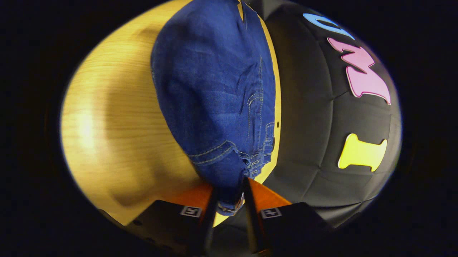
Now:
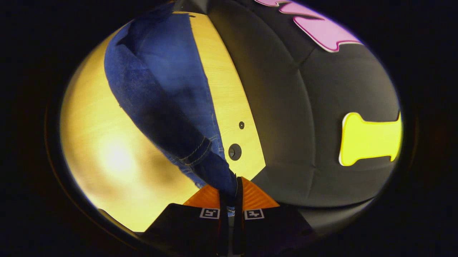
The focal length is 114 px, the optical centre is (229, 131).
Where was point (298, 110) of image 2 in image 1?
[321, 124]
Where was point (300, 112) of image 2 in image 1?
[321, 126]
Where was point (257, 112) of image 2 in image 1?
[288, 118]
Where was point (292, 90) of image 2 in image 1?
[321, 111]
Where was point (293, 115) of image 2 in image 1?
[316, 127]
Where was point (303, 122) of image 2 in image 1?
[321, 133]
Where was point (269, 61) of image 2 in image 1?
[314, 87]
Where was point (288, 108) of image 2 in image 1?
[314, 121]
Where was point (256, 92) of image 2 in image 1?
[294, 103]
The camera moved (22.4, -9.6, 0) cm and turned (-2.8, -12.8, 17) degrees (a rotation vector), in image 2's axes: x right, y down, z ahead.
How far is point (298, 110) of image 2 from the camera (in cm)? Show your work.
Same point in image 1: (321, 124)
Lens distortion: too large to triangulate
Depth by eye ≈ 26.2 cm
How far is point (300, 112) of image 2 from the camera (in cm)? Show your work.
Same point in image 1: (321, 126)
Lens distortion: too large to triangulate
Depth by eye ≈ 26.1 cm
